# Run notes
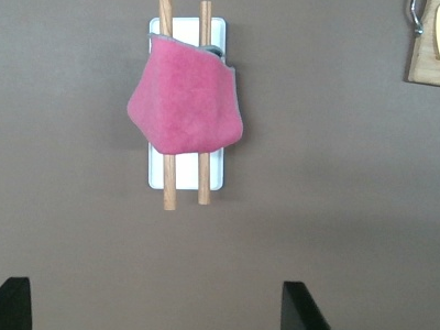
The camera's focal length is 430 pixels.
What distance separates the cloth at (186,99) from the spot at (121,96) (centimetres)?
15.9 cm
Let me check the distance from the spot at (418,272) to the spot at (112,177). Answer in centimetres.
46.4 cm
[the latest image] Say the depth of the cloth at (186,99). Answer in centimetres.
48.1 cm
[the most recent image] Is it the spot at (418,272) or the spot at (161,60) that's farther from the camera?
the spot at (418,272)
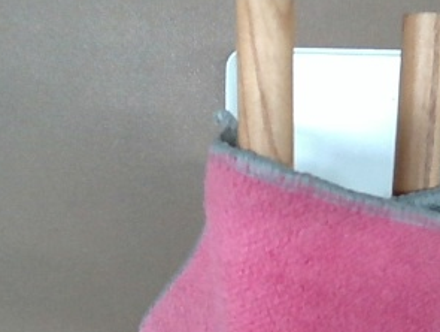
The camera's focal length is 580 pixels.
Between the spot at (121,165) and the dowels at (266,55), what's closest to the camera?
the dowels at (266,55)
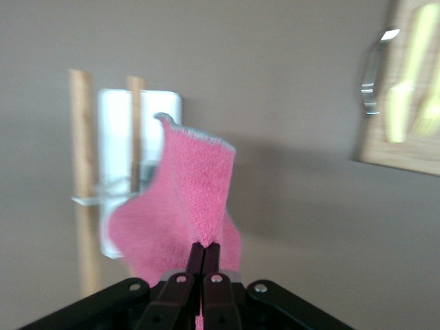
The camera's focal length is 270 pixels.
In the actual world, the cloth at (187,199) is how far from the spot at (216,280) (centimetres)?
5.7 cm
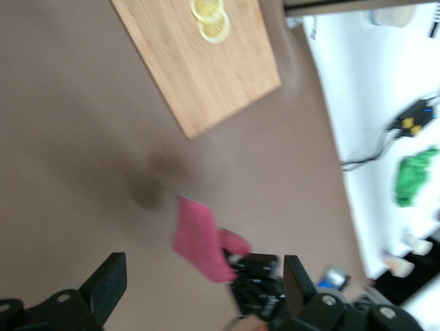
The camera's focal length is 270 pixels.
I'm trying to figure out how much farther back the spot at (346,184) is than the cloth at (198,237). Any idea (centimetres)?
43.3 cm
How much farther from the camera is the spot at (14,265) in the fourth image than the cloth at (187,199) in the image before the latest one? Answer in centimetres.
35.3 cm
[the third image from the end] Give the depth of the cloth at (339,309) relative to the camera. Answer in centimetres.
15.0 cm
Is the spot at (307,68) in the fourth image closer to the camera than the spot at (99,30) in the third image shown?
nope
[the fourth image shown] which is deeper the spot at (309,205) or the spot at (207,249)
the spot at (309,205)
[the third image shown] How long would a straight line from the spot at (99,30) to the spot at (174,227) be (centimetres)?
31.5 cm
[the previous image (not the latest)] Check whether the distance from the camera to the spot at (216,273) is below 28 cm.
yep
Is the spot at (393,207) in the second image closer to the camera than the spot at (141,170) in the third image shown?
yep
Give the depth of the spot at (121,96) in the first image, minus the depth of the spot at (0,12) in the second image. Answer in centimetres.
29.7 cm
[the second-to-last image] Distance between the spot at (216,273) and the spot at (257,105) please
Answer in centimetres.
28.5 cm
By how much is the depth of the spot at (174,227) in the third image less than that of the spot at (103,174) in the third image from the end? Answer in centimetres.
12.3 cm
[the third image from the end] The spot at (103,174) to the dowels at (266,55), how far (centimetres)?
17.0 cm
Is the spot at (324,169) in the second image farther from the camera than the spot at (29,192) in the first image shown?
nope
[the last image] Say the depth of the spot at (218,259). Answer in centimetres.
40.4 cm
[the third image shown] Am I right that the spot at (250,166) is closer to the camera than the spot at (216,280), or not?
nope
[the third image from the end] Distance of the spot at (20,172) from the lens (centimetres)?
30.8 cm
